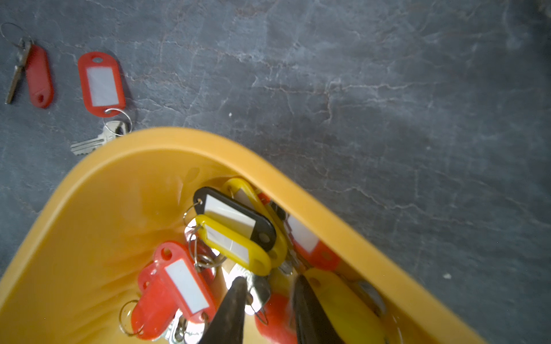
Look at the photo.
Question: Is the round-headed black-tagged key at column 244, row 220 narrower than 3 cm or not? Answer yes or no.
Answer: Yes

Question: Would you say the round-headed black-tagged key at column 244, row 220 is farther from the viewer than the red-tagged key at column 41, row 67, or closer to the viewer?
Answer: closer

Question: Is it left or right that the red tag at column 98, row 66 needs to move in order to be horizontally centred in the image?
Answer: right

